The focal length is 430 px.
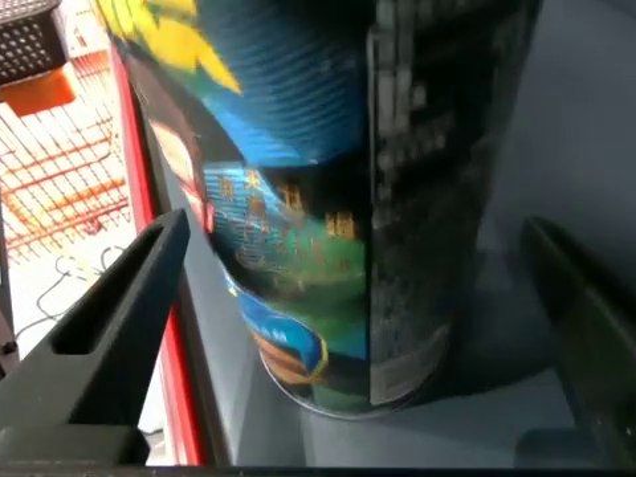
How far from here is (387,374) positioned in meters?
0.114

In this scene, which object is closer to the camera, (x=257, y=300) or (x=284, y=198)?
(x=284, y=198)

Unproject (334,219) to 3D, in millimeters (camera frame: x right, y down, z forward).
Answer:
(3, -3, 72)

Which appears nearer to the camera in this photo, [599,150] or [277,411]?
[277,411]

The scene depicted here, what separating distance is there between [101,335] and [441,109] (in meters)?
0.074

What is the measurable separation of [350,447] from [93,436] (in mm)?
87

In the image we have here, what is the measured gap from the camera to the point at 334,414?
13.3cm

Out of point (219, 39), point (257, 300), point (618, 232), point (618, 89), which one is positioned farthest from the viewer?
point (618, 89)

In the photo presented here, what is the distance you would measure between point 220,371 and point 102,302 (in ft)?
0.231

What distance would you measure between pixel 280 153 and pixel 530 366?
12.0 centimetres

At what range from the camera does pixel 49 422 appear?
0.064 m

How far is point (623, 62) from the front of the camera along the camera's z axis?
22.8cm

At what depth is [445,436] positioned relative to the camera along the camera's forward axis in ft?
0.424

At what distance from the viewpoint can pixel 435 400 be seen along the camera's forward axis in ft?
0.446

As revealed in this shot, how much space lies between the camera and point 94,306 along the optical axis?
0.284 feet

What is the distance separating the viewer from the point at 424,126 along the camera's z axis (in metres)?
0.061

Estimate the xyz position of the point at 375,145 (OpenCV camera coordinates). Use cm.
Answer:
(0.8, -1.3, 6.2)
